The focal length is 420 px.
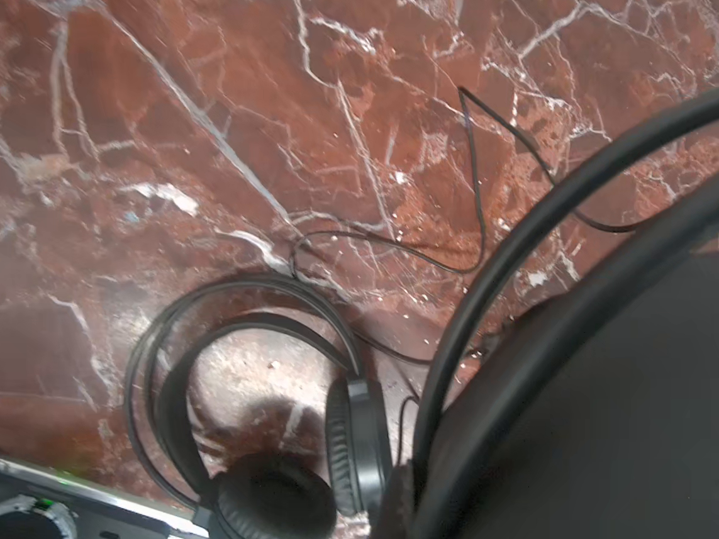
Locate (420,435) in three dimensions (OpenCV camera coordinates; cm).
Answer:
(1.4, 3.3, 9.0)

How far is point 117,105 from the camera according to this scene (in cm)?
35.4

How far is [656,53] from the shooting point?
384 millimetres

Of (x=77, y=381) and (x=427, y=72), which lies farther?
(x=77, y=381)

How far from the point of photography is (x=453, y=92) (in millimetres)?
374

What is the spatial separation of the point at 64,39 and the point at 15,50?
3.2cm

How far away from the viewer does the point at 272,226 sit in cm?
38.3

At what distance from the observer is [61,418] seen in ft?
1.306

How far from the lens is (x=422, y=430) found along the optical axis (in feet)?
0.296

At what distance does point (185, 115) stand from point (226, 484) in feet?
0.899

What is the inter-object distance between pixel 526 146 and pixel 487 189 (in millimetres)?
56

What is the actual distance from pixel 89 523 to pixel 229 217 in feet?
0.884

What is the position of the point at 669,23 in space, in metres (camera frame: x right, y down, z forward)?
(0.318, -0.236, 0.379)

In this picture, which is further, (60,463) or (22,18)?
(60,463)

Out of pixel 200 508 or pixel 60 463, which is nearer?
pixel 200 508

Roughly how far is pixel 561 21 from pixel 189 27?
32.5 cm

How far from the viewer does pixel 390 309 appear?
0.409 metres

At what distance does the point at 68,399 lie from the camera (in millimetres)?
395

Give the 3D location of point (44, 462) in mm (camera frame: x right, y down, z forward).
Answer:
(-254, 148, 404)

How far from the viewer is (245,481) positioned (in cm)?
36.6

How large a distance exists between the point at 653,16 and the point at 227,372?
52.4 centimetres
